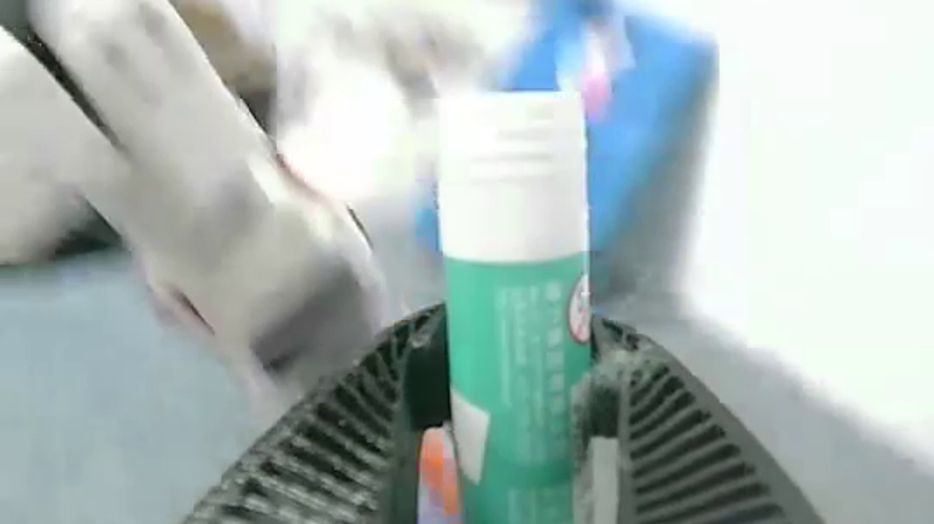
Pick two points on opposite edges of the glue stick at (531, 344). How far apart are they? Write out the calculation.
Real span ≈ 2.0 cm
Edges: (450, 346), (588, 343)
Apparent span = √((588 − 450)² + (346 − 343)²) = 138 px
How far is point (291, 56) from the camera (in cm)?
123.2
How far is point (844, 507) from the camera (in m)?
0.47
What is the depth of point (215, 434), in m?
0.47
